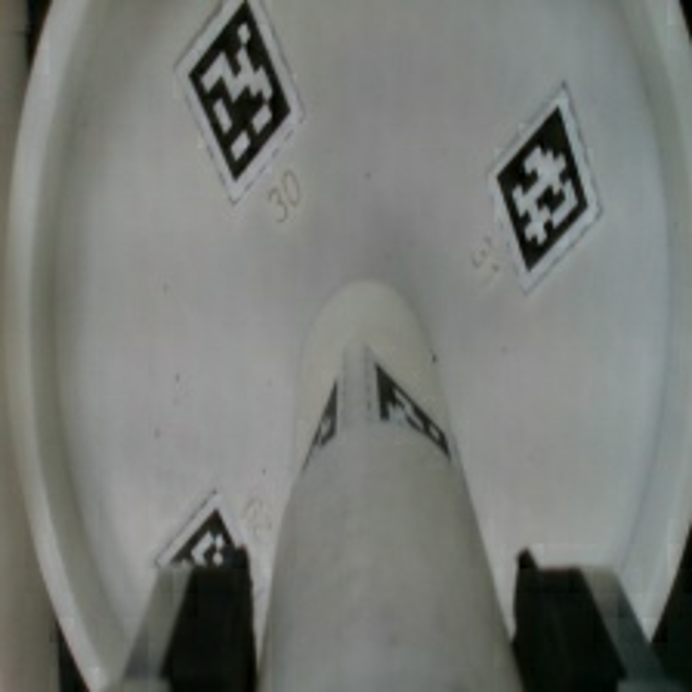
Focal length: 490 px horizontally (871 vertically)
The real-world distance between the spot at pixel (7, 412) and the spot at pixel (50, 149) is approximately two inches.
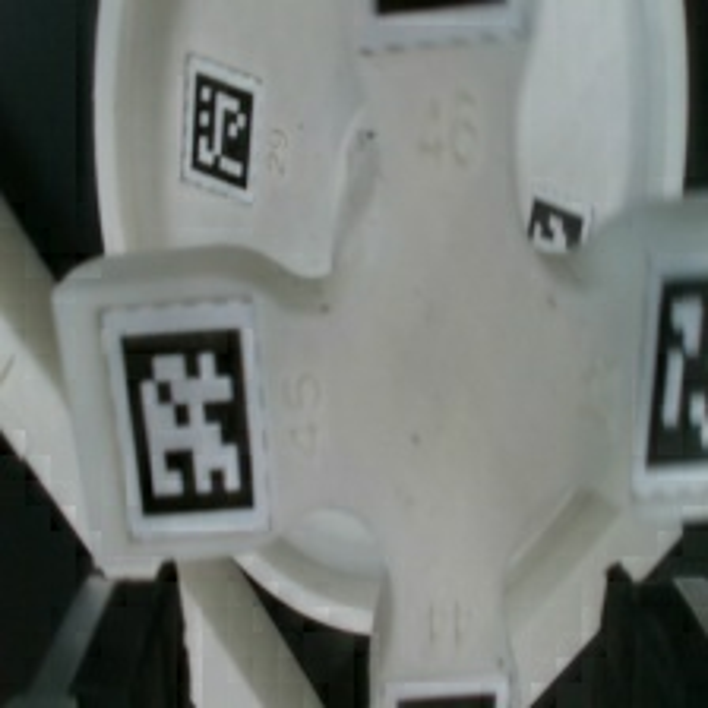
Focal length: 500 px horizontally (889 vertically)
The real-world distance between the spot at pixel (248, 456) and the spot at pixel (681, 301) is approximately three inches.
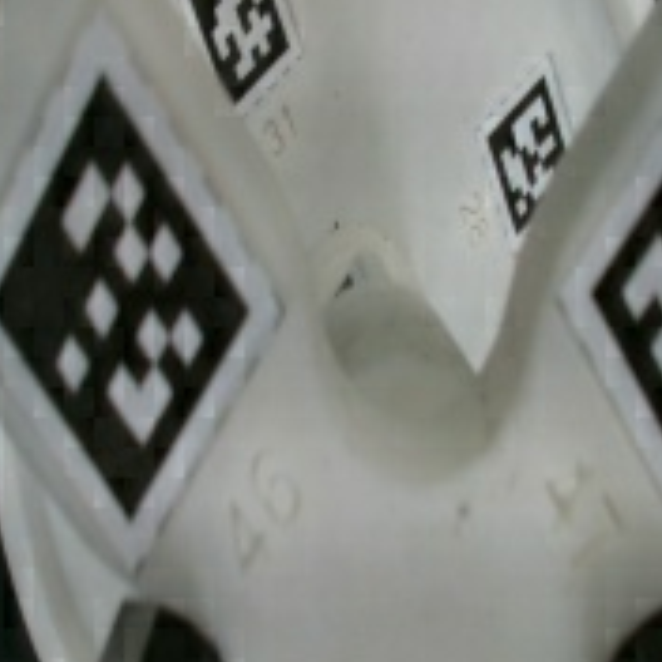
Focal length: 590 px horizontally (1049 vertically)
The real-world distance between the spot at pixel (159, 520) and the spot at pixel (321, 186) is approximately five inches.
